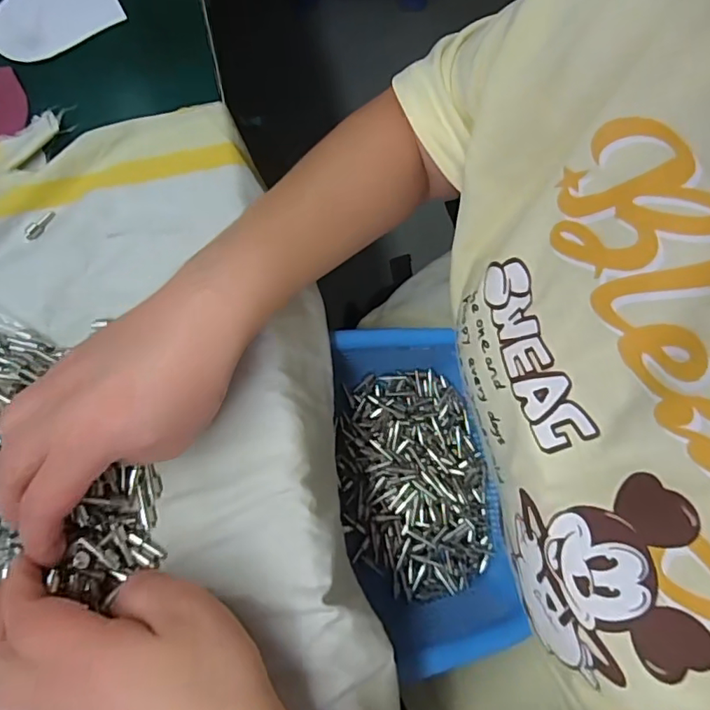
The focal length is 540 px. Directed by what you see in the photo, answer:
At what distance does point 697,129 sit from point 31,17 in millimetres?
457

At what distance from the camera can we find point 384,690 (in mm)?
295

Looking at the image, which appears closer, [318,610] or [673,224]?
[673,224]

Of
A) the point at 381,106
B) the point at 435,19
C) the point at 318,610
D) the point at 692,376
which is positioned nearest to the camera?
the point at 692,376

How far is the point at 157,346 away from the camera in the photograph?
0.804 ft

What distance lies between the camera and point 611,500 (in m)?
0.231

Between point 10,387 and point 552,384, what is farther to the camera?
point 10,387

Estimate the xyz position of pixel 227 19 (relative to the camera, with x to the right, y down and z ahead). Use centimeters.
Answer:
(-35.3, -92.0, 133.1)

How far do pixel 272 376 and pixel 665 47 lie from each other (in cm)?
24.1

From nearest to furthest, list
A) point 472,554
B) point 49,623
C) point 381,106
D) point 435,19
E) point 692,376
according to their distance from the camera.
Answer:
point 692,376 → point 49,623 → point 381,106 → point 472,554 → point 435,19

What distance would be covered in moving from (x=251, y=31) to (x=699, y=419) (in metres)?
1.548

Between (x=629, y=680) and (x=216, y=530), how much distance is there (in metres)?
0.190

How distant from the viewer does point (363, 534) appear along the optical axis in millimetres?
433

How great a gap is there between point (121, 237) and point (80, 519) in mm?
163

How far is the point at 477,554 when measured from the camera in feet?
1.473

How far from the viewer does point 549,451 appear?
0.254m

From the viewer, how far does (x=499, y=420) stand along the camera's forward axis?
28.3 cm

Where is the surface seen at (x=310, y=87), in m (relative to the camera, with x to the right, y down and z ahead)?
(-0.134, -0.798, 1.481)

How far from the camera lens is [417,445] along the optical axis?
449 mm

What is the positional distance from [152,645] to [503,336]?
198mm

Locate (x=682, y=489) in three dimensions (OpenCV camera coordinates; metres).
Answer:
(0.119, 0.046, 0.213)

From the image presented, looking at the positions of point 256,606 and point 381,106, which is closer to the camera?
point 256,606

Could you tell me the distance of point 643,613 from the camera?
22.0cm
